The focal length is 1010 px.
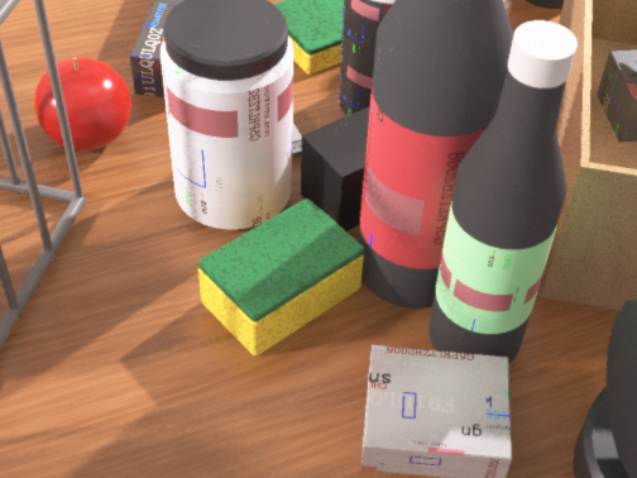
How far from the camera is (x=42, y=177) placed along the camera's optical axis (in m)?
0.730

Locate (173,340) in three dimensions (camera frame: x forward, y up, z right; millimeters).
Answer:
(637, -63, -90)

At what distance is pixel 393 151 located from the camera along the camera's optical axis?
22.42 inches

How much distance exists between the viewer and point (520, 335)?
614 millimetres

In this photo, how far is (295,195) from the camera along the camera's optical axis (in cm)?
72.6

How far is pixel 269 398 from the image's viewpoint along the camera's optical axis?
0.610 meters

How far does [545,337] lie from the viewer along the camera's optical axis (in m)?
0.646

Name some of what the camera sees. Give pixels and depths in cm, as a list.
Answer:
- jar (229, 108): 61.4 cm
- sponge (281, 275): 62.2 cm
- box (437, 414): 57.3 cm
- bottle (506, 204): 52.1 cm

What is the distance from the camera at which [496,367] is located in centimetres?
59.6

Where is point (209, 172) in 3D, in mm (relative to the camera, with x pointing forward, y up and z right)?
(656, 43, -70)

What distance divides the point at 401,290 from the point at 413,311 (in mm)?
20

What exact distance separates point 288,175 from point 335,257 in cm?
8.9

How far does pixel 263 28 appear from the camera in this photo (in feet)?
2.023
